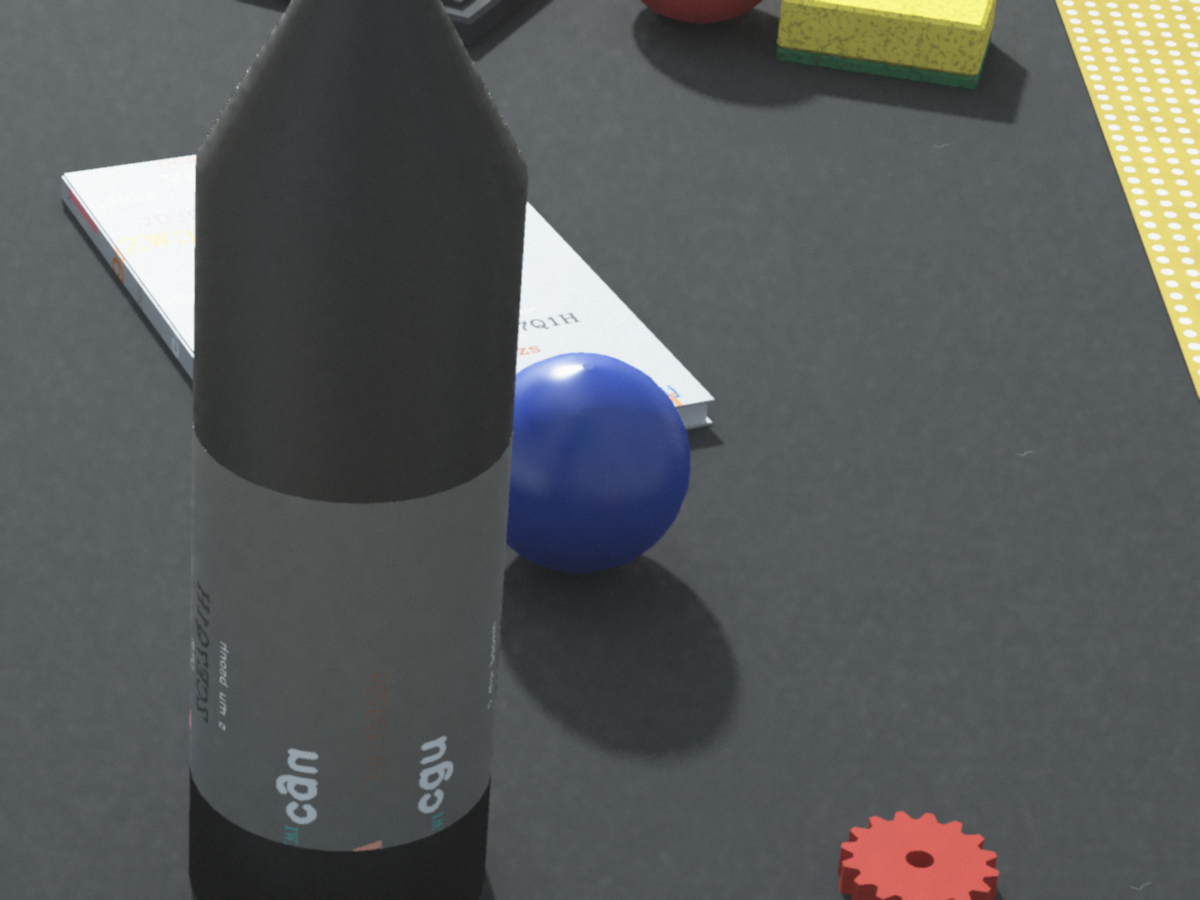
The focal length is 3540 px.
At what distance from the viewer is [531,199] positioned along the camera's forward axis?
144.3 cm

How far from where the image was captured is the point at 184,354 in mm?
1302

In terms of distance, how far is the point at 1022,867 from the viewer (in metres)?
1.078

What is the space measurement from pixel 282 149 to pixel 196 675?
17.4 cm

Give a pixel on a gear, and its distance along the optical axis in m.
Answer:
(916,861), 1.067 m

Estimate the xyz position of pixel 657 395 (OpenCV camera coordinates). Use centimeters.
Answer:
(1.9, -1.8, 117.9)

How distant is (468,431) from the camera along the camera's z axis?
0.943 metres

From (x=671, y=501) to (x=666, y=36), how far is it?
461 millimetres

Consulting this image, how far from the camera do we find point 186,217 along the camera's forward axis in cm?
138.6

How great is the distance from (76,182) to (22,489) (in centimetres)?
21.6

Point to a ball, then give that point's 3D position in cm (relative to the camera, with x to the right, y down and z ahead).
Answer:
[593,463], at (-0.2, 0.4, 115.7)

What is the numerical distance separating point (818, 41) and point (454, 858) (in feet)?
2.093

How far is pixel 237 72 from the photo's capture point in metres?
1.528

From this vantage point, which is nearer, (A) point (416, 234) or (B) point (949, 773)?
(A) point (416, 234)

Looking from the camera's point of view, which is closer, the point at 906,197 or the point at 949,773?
the point at 949,773

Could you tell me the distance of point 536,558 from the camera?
1182 millimetres

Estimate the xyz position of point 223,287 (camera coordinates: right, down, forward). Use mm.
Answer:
(-98, -42, 923)

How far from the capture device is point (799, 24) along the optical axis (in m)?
1.564

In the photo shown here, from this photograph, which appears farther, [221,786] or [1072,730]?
[1072,730]
